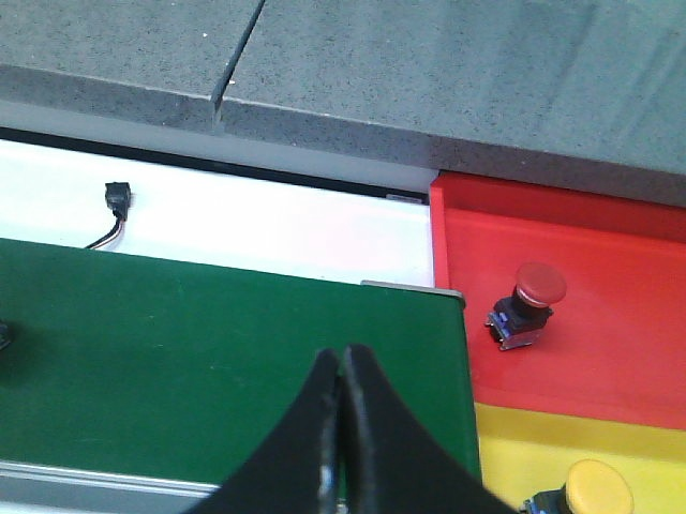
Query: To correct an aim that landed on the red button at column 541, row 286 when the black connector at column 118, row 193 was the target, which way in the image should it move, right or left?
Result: left
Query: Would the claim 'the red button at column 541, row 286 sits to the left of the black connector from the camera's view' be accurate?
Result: no
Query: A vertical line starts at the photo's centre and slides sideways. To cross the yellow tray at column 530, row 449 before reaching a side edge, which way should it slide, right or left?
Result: right
